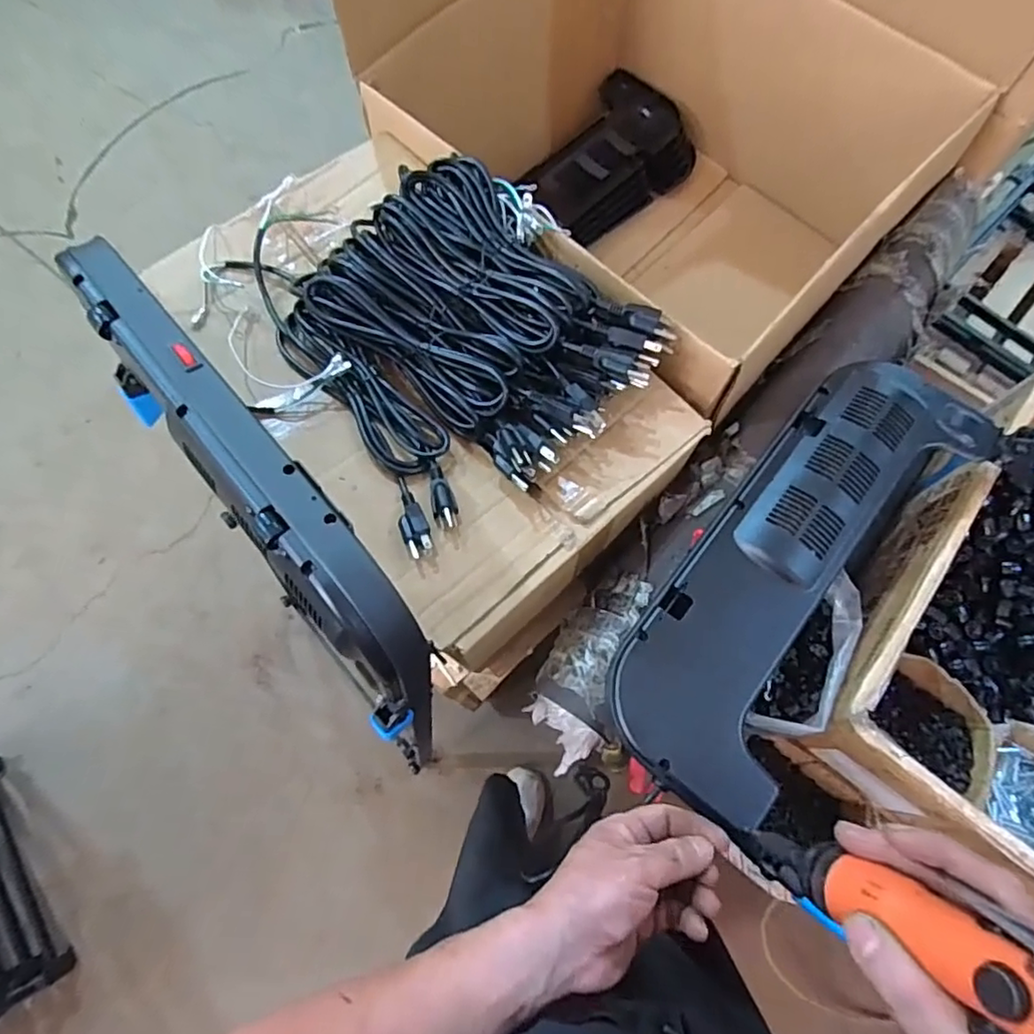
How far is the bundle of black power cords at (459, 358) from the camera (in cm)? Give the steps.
Opposite edges: (375, 206), (599, 435)
Real size ~ 32.1 cm
Apparent size = sqrt((599 - 375)**2 + (435 - 206)**2) = 320 px
Focal length ~ 600 px
Depth = focal length * real size / apparent size = 600 * 32.1 / 320 = 60.2 cm
